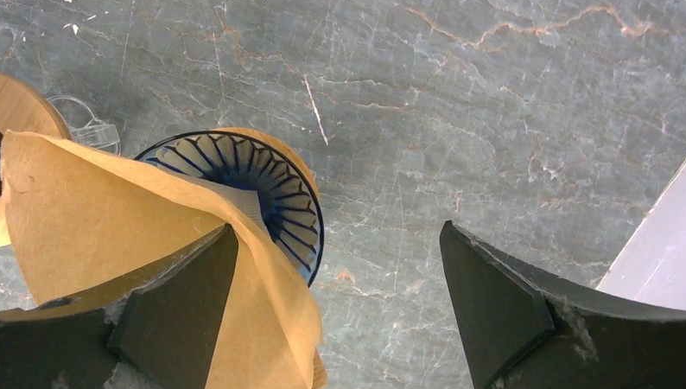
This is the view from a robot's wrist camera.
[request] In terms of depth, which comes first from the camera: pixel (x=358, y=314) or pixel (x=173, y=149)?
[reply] Pixel (x=173, y=149)
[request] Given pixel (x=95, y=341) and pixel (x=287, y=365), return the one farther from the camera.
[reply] Pixel (x=287, y=365)
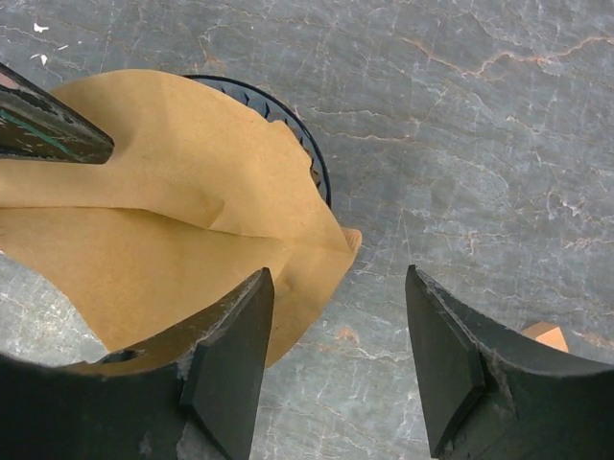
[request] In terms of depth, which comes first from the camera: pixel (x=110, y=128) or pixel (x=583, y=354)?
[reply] Pixel (x=110, y=128)
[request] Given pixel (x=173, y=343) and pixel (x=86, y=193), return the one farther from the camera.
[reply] Pixel (x=86, y=193)
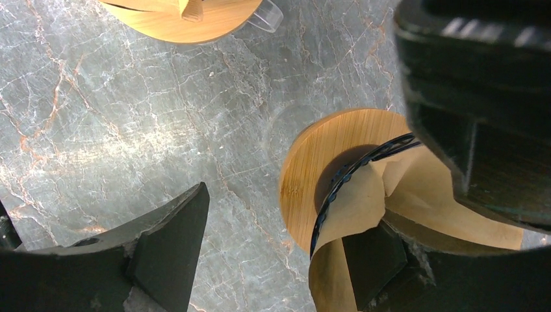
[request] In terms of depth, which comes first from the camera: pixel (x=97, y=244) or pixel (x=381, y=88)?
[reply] Pixel (x=97, y=244)
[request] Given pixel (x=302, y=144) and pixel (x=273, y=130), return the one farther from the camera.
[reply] Pixel (x=273, y=130)
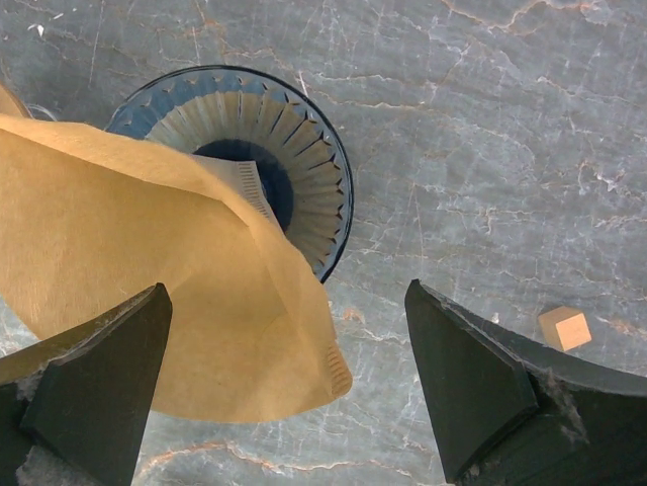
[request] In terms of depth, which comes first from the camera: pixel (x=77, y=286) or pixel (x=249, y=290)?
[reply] Pixel (x=77, y=286)
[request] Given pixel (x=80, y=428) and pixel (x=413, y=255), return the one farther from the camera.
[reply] Pixel (x=413, y=255)
